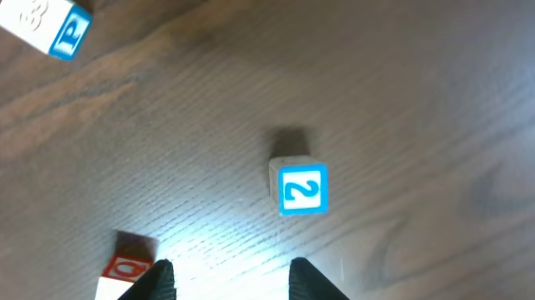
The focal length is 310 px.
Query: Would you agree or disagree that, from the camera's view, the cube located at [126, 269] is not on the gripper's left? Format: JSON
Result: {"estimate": "disagree"}
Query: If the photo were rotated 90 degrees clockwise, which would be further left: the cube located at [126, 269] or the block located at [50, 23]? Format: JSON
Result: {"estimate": "the cube"}
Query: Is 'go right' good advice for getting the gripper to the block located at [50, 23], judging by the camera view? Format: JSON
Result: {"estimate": "no"}
